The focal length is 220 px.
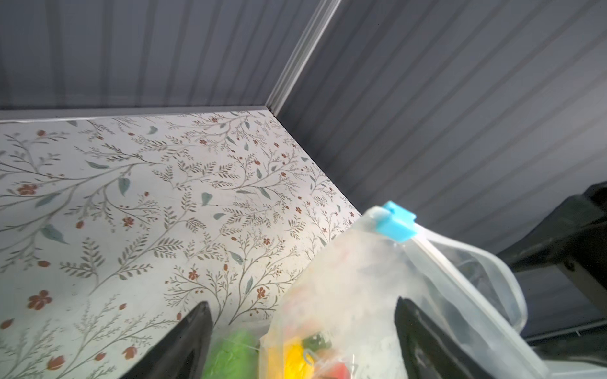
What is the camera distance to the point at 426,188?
0.619m

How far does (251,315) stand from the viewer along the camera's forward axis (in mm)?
326

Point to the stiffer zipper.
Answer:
[427, 252]

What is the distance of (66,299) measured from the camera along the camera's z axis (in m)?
0.231

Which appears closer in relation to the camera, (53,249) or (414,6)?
(53,249)

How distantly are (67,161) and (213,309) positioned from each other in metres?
0.282

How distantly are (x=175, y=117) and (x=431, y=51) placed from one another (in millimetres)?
615

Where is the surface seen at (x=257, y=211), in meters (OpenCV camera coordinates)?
(-0.093, 0.043, 0.449)

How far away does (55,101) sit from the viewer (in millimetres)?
351

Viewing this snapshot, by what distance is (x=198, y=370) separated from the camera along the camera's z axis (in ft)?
0.271

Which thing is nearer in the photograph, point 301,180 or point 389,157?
point 301,180

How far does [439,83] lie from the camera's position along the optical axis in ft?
1.759

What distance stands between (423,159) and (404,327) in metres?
0.606

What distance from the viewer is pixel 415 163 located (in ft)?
2.016

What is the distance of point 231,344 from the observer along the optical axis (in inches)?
11.18

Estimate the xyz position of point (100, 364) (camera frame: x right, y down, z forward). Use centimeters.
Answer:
(-20.2, 16.3, 21.9)

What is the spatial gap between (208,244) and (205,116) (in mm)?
322

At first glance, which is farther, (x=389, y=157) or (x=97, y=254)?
(x=389, y=157)
